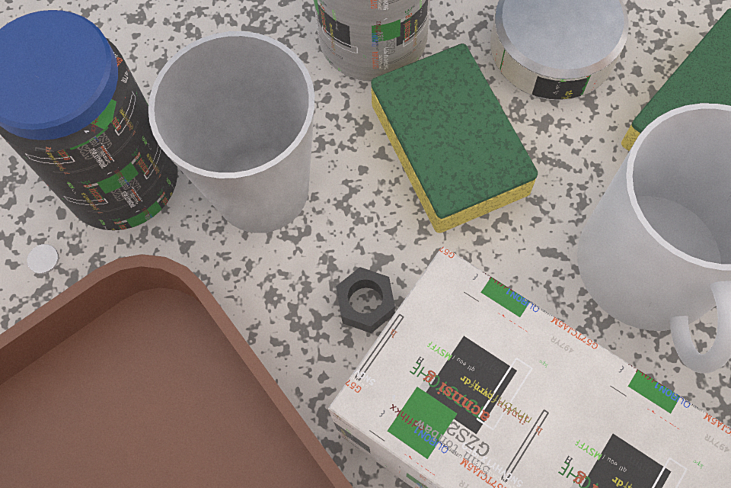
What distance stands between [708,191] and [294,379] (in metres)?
0.267

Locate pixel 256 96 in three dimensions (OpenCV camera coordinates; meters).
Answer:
(-0.064, -0.087, 0.496)

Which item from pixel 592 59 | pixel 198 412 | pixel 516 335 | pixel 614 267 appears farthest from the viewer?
pixel 592 59

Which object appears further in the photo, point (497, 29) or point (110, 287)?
point (497, 29)

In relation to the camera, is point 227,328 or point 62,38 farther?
point 227,328

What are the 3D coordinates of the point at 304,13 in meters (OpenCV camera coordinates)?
(-0.042, -0.160, 0.584)

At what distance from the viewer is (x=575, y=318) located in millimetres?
505

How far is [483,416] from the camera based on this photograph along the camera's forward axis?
391mm

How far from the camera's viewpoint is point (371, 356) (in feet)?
1.319

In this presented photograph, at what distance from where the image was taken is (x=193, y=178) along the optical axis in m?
0.438

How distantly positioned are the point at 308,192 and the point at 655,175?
0.694 ft

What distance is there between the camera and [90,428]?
487mm

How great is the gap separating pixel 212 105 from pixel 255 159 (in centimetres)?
6.0

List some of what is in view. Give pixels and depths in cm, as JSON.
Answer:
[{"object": "sponge", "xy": [452, 137], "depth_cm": 51.4}, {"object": "can", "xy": [558, 44], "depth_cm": 53.0}]

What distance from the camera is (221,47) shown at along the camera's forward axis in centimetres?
45.6

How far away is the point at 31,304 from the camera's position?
1.695 ft

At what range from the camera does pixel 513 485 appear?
380 millimetres

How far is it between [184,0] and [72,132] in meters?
0.209
